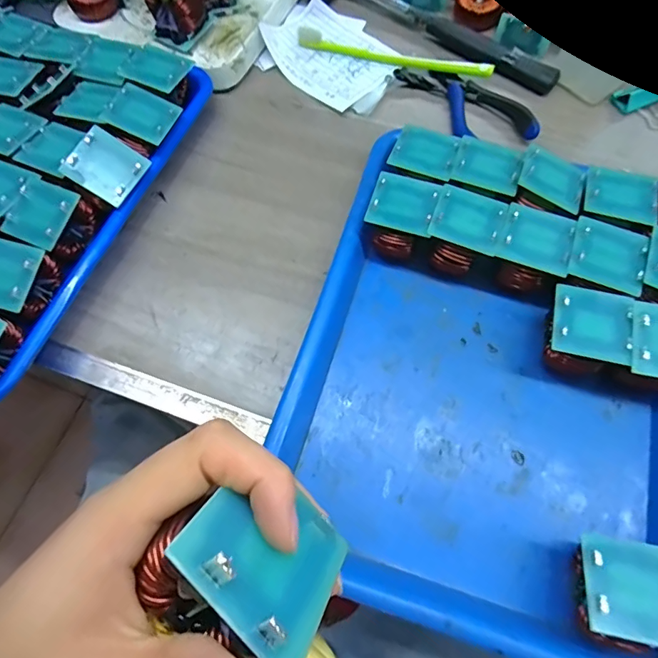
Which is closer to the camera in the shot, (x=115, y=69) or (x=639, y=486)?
(x=639, y=486)

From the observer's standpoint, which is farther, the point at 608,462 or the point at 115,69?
the point at 115,69

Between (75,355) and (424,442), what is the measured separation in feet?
0.838

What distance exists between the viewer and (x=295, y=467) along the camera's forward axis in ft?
0.948

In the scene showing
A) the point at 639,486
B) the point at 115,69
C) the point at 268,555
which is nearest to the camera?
the point at 268,555

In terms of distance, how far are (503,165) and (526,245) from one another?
6.7cm

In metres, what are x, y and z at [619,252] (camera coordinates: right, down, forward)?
(0.189, -0.050, 0.294)

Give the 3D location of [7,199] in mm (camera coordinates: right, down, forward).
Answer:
(-233, -94, 326)

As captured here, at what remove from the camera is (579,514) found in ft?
0.894

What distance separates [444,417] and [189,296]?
0.206m

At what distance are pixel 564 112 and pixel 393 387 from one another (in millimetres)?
330

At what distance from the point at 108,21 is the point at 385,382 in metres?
0.438

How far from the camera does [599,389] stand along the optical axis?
11.91 inches

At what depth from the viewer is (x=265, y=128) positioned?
412 millimetres

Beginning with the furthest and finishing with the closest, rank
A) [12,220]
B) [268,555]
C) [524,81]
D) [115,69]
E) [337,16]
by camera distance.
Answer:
1. [337,16]
2. [524,81]
3. [115,69]
4. [12,220]
5. [268,555]

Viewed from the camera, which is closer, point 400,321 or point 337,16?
point 400,321

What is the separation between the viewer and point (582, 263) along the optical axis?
0.290 meters

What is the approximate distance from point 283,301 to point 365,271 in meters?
0.067

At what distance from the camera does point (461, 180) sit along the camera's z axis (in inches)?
12.77

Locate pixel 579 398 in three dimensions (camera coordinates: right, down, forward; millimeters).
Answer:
(168, 47, 302)

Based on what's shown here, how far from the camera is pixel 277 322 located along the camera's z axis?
0.332 m

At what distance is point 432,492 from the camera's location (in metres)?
0.280

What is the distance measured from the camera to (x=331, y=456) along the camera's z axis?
289mm
